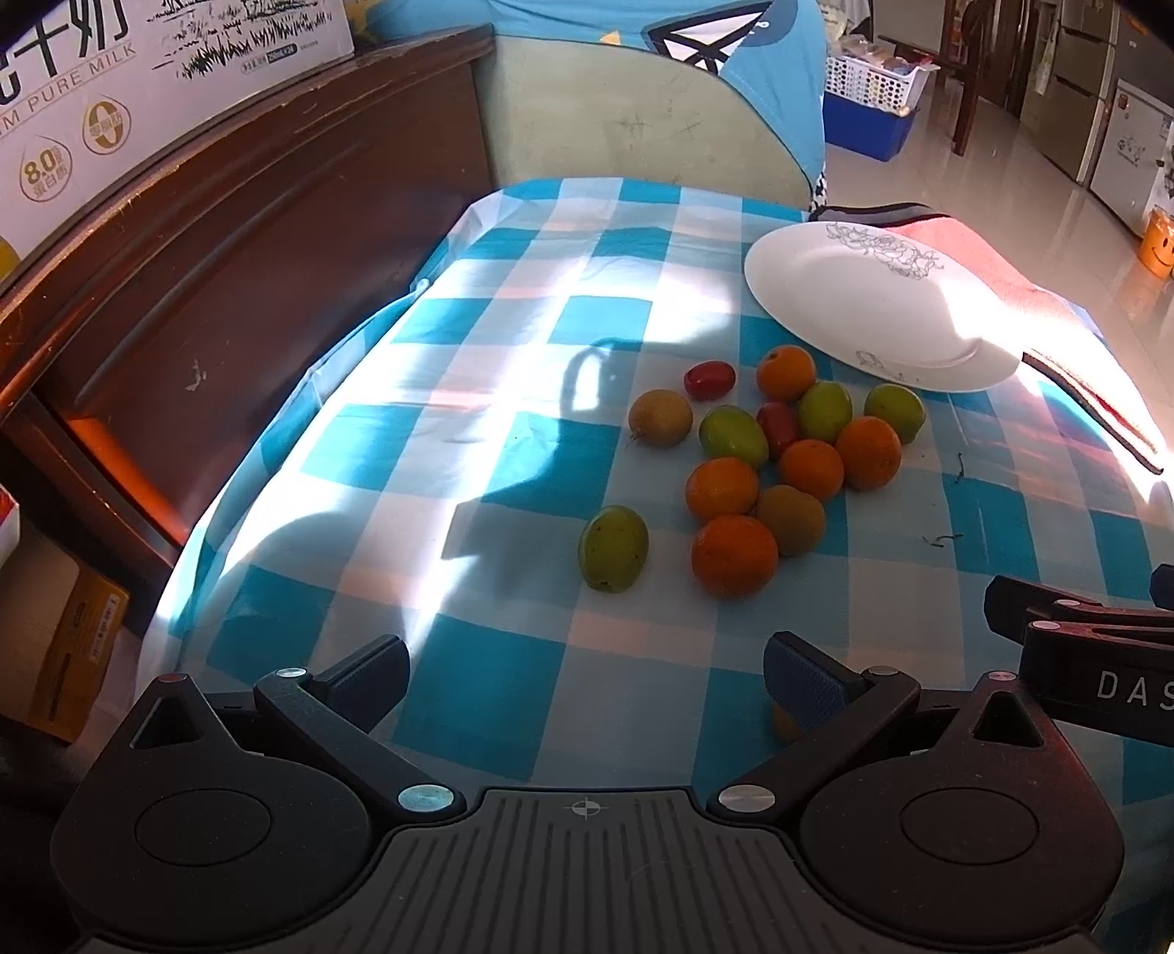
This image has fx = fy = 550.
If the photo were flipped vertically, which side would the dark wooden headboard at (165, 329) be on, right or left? Left
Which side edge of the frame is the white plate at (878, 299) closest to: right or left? Right
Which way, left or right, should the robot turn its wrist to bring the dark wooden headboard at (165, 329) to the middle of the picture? Left
